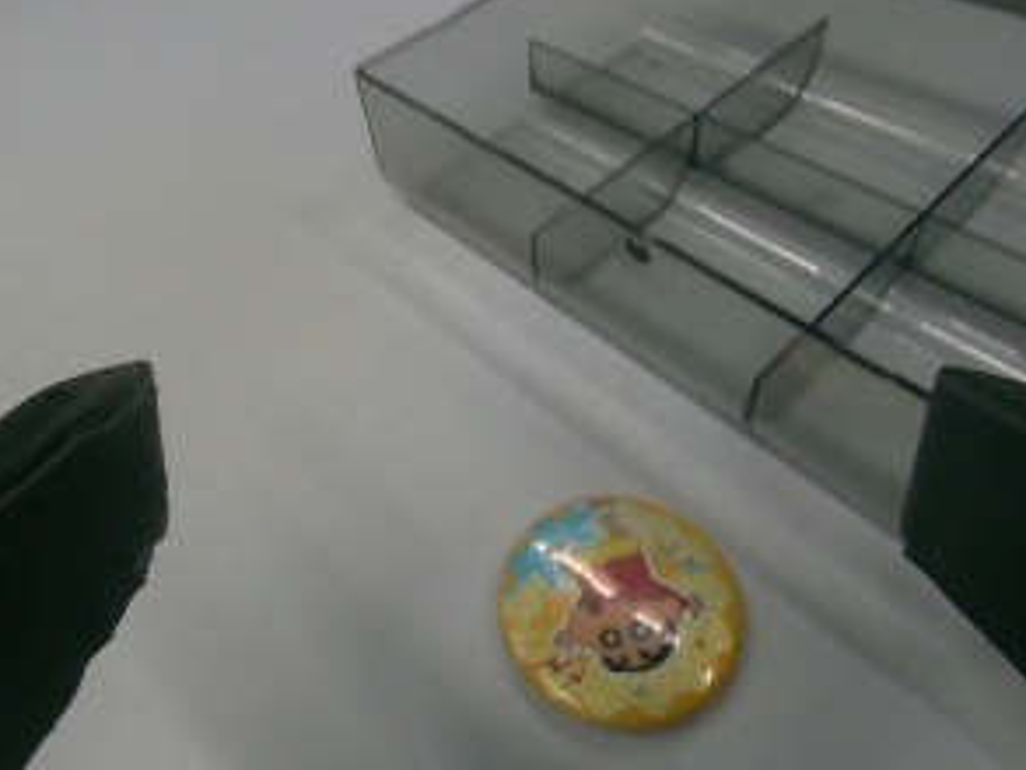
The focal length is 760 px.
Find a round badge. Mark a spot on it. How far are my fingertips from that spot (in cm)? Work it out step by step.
Where the fingertips would meet: pixel (514, 393), depth ≈ 11.2 cm
Round badge: pixel (621, 603), depth ≈ 14.0 cm
Ahead = object depth - fingertip depth = 14.0 - 11.2 = 2.8 cm
Right of the fingertips ≈ 2.2 cm
Down from the fingertips ≈ 4.0 cm
Straight-line distance = √(ahead² + right² + down²) = √(2.8² + 2.2² + 4.0²) = 5.4 cm
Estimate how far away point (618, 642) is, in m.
0.135
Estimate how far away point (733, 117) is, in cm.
20.7
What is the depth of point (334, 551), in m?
0.159
